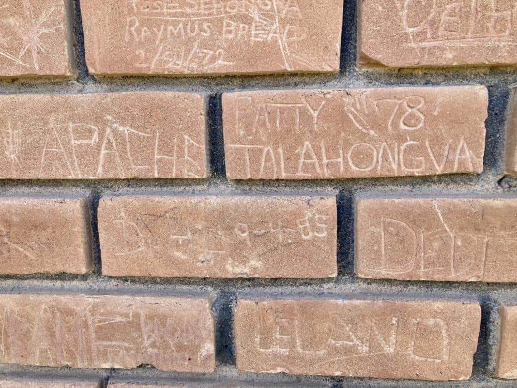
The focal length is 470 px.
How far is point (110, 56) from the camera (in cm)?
37.7
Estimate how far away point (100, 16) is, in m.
0.374
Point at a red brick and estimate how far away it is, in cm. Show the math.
Location: (354, 132)
Edge pixels: (224, 136), (483, 128)
Apparent size = sqrt((483 - 224)^2 + (136 - 128)^2) = 259 px
Actual size ≈ 20.2 cm
Distance from the camera = focal length * actual size / apparent size = 470 * 20.2 / 259 = 36.7 cm
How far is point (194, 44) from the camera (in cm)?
37.1
